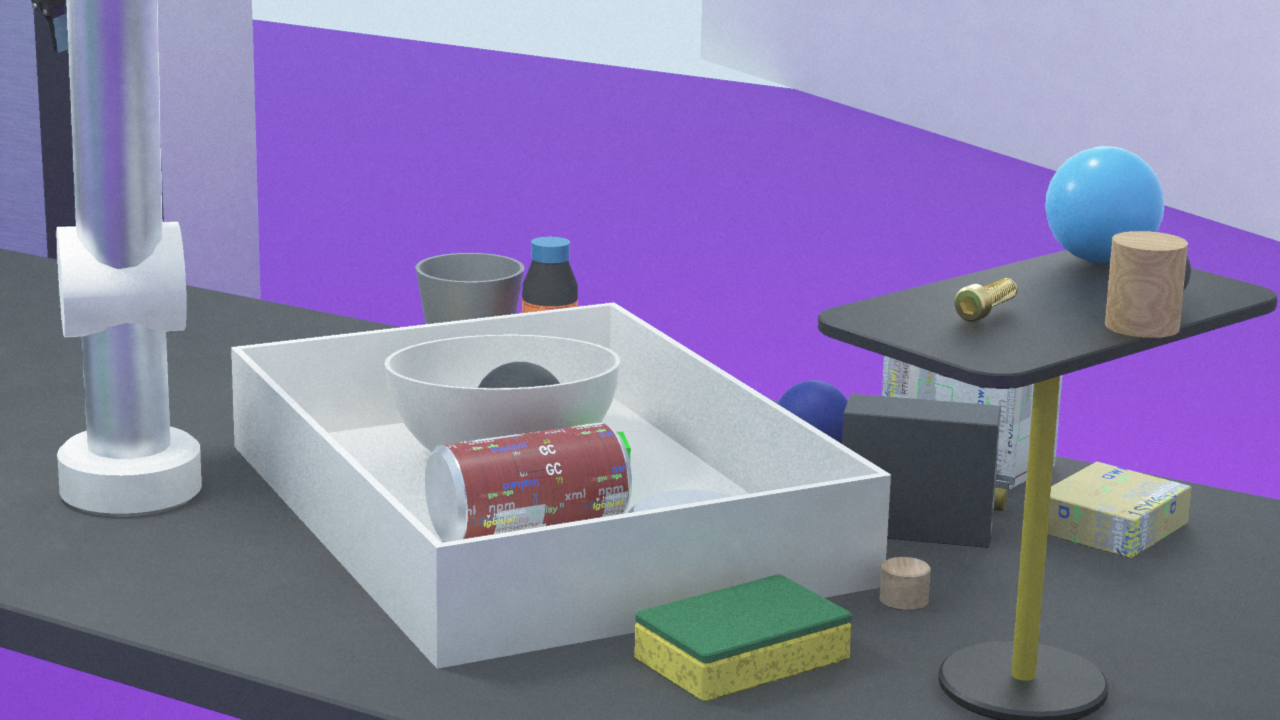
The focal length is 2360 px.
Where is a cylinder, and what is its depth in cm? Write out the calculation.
Location: (905, 583)
Edges: (903, 609), (906, 557)
Apparent span = sqrt((906 - 903)^2 + (609 - 557)^2) = 52 px
Real span: about 3.3 cm
Depth = focal length * real span / apparent span = 2360 * 3.3 / 52 = 149.8 cm
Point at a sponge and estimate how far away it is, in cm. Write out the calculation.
Location: (742, 636)
Edges: (644, 663), (845, 610)
Apparent span = sqrt((845 - 644)^2 + (663 - 610)^2) = 208 px
Real span: about 12.1 cm
Depth = focal length * real span / apparent span = 2360 * 12.1 / 208 = 137.3 cm
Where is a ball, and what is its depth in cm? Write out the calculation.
Location: (1102, 201)
Edges: (1053, 234), (1151, 169)
Apparent span = sqrt((1151 - 1053)^2 + (234 - 169)^2) = 118 px
Real span: about 6.5 cm
Depth = focal length * real span / apparent span = 2360 * 6.5 / 118 = 130.0 cm
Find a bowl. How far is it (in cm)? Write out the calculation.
Location: (498, 406)
Edges: (393, 402), (619, 364)
Apparent span = sqrt((619 - 393)^2 + (402 - 364)^2) = 229 px
Real span: about 16.6 cm
Depth = focal length * real span / apparent span = 2360 * 16.6 / 229 = 171.1 cm
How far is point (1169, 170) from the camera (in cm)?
537.4
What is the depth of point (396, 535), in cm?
139.1
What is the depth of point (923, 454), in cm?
153.2
